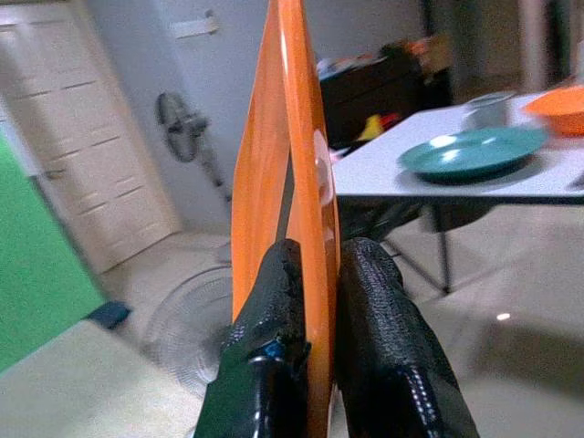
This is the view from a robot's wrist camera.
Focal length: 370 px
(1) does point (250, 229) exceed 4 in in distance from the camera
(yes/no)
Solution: yes
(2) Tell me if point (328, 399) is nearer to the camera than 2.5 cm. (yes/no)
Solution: no
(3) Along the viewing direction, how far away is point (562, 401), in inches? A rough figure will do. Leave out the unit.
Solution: 34
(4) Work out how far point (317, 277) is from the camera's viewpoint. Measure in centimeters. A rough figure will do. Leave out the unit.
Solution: 7
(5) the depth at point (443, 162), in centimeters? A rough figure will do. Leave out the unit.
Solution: 68
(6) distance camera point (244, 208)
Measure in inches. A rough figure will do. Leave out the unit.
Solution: 8
